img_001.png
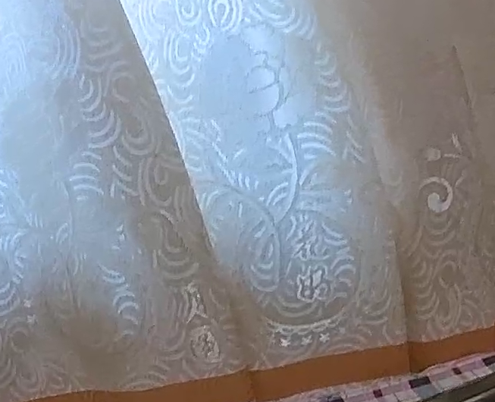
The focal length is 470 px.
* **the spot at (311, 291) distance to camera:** 37.0 centimeters
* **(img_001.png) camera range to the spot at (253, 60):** 34.9 centimeters
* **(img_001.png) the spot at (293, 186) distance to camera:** 35.9 centimeters
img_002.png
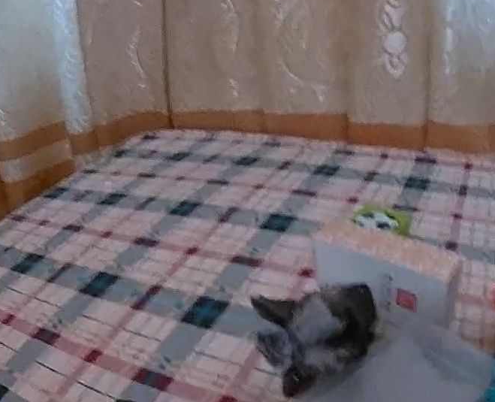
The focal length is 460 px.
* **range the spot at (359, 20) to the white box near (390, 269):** 30.1 centimeters
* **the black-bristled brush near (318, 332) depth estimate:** 16.2 centimeters
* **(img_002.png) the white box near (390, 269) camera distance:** 21.2 centimeters
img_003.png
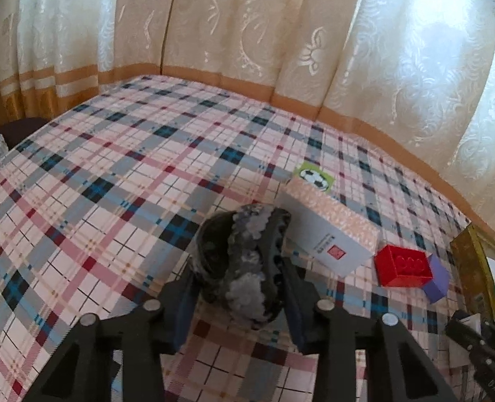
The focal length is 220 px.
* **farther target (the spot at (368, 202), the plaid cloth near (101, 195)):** the spot at (368, 202)
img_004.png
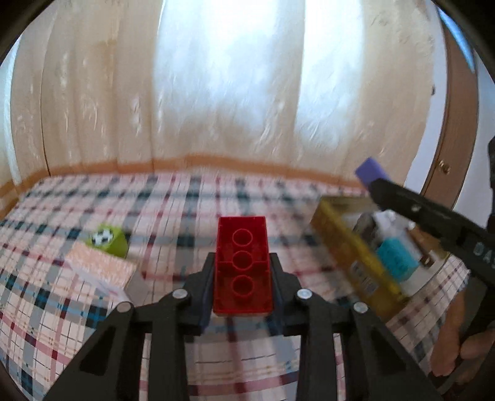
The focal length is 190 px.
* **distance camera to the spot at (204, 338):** 12.7 centimeters
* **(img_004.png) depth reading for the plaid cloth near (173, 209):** 26.6 centimeters
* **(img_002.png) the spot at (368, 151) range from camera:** 45.8 centimeters
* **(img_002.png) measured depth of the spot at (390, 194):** 37.0 centimeters
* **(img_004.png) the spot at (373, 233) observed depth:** 23.4 centimeters
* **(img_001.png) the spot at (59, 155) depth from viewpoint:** 34.0 centimeters
